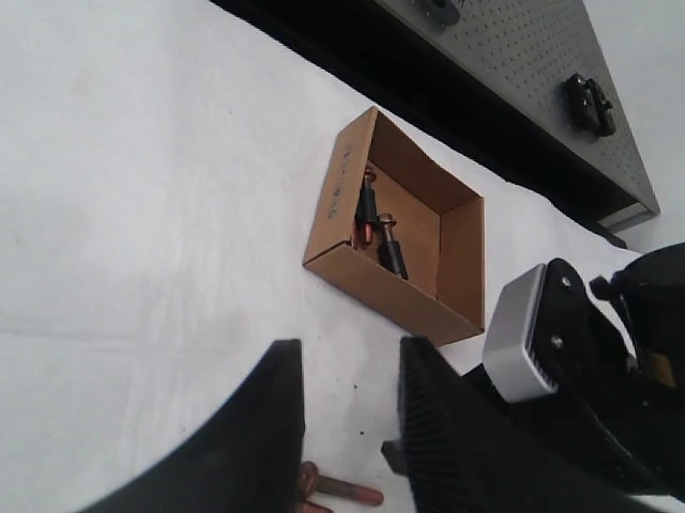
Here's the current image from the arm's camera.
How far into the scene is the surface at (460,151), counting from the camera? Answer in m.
0.646
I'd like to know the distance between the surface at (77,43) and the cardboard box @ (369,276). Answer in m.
0.242
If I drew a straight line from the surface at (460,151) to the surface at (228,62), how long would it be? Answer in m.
0.329
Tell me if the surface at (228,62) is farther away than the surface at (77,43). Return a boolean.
true
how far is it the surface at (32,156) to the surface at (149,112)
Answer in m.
0.082
